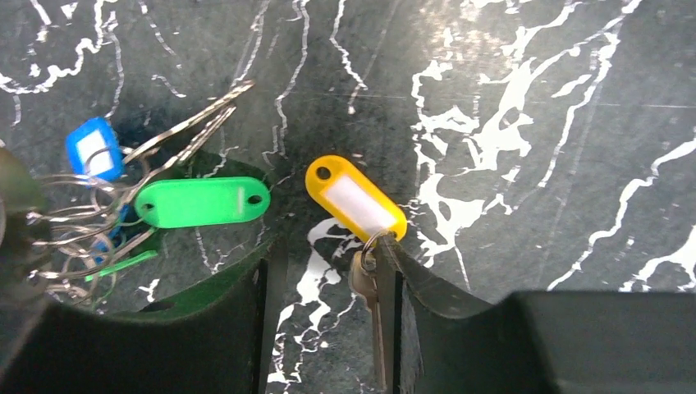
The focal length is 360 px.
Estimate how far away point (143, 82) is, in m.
0.134
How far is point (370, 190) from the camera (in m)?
0.143
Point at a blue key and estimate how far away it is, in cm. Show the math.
Pixel: (93, 139)
Opposite edges: (84, 123), (103, 179)
Span in the image = sqrt((103 - 84)**2 + (179 - 123)**2) = 59 px
Physical span ~ 2.1 cm
Depth = focal length * physical span / span in the image = 360 * 2.1 / 59 = 12.8 cm
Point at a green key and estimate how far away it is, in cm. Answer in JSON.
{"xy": [177, 203], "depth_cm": 13.5}
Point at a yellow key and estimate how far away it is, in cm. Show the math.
Pixel: (341, 189)
Opposite edges: (312, 164), (400, 238)
Span in the image = sqrt((400 - 312)**2 + (238 - 164)**2) = 115 px
Physical span ~ 4.8 cm
Depth = focal length * physical span / span in the image = 360 * 4.8 / 115 = 15.0 cm
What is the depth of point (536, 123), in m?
0.130
